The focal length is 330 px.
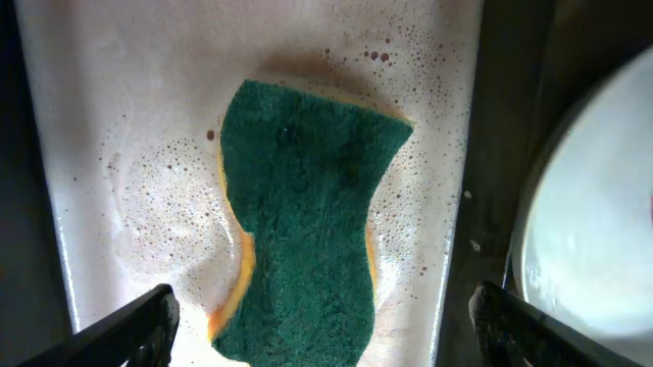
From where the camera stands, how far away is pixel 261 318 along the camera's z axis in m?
0.130

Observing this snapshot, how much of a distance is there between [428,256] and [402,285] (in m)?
0.019

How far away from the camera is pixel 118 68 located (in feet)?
0.417

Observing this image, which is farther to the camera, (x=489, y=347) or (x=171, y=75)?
(x=171, y=75)

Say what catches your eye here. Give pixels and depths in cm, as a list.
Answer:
- sponge (306, 224): 12.3 cm

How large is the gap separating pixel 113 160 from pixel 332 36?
0.102m

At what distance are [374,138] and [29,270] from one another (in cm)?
15.2

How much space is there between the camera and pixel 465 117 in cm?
14.4

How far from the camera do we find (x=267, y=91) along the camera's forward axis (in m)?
0.109

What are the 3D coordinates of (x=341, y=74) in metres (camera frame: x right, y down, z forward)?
(0.006, -0.045, 0.136)

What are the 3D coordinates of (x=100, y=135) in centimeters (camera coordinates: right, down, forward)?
(-9.1, -2.0, 13.2)

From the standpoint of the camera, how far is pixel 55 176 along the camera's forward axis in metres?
0.134

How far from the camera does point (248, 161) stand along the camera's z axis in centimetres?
11.5

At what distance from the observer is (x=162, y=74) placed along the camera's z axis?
12.9 cm

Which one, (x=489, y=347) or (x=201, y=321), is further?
(x=201, y=321)

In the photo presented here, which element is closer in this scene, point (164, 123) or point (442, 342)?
point (164, 123)

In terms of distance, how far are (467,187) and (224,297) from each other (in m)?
0.123

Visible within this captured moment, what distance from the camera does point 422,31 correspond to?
0.134 metres
